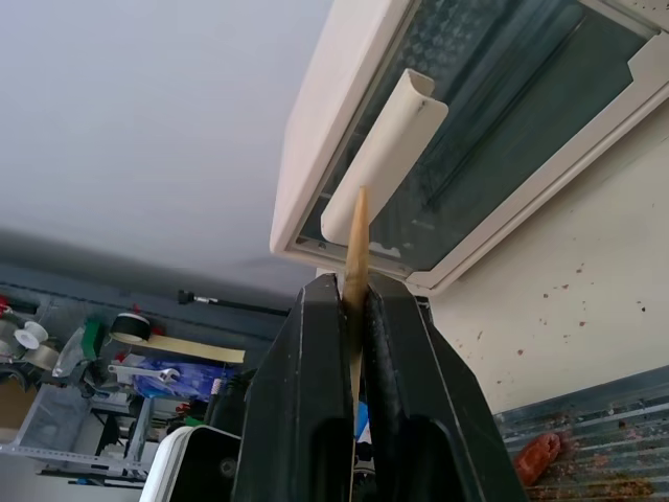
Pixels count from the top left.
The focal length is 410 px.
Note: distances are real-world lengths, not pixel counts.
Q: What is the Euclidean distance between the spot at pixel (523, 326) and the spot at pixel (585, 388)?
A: Roughly 7.4 centimeters
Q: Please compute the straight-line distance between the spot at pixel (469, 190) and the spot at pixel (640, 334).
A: Roughly 14.6 centimeters
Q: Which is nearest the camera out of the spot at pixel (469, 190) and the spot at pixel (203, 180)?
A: The spot at pixel (469, 190)
